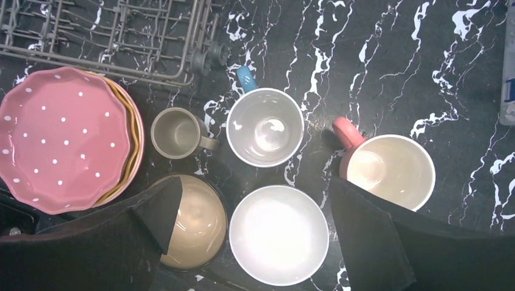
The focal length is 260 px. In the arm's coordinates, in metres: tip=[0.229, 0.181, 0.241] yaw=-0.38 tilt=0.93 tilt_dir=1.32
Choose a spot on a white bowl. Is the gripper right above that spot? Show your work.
White bowl: at (277, 227)
Going straight down, the gripper lands at: (276, 167)
Offset right in the image ≈ 0.006 m
Offset up in the image ≈ -0.067 m
Image right, in the arm's axes = (cos(yaw), sin(yaw)) = (cos(-0.38), sin(-0.38)) = (0.929, -0.371)
Image up, in the arm's axes = (-sin(yaw), cos(yaw)) = (0.371, 0.929)
Move = offset right · image right + offset up · image up = 0.006 · (0.929, -0.371) + (-0.067) · (0.371, 0.929) = (-0.019, -0.064) m
Target = tip + move = (0.229, 0.181) + (-0.019, -0.064) = (0.210, 0.117) m
Length of the move = √((-0.019)² + (-0.064)²) = 0.067 m
Lined up (within 0.02 m)? 0.067 ≥ 0.02, so no
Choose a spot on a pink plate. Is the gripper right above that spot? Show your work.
Pink plate: at (65, 142)
Going straight down, the gripper lands at: (276, 167)
Offset right in the image ≈ -0.289 m
Offset up in the image ≈ 0.038 m
Image right, in the arm's axes = (cos(yaw), sin(yaw)) = (cos(-0.38), sin(-0.38)) = (0.929, -0.371)
Image up, in the arm's axes = (-sin(yaw), cos(yaw)) = (0.371, 0.929)
Move = offset right · image right + offset up · image up = -0.289 · (0.929, -0.371) + 0.038 · (0.371, 0.929) = (-0.254, 0.143) m
Target = tip + move = (0.229, 0.181) + (-0.254, 0.143) = (-0.025, 0.324) m
Length of the move = √((-0.254)² + 0.143²) = 0.291 m
Lined up (within 0.02 m)? 0.291 ≥ 0.02, so no
